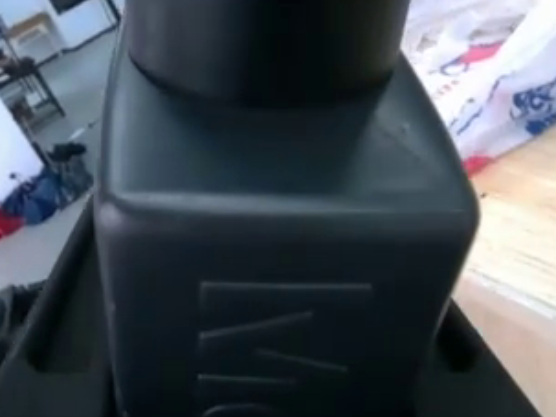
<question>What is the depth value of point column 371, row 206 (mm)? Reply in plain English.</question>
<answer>Point column 371, row 206 sits 58 millimeters from the camera.</answer>
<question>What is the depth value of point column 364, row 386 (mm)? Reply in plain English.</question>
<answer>Point column 364, row 386 sits 71 millimeters from the camera.</answer>
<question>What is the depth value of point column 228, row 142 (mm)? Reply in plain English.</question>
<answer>Point column 228, row 142 sits 61 millimeters from the camera.</answer>
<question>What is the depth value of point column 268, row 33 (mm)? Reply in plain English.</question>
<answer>Point column 268, row 33 sits 61 millimeters from the camera.</answer>
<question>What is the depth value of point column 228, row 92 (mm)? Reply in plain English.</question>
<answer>Point column 228, row 92 sits 65 millimeters from the camera.</answer>
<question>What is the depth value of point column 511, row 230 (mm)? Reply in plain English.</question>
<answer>Point column 511, row 230 sits 332 millimeters from the camera.</answer>
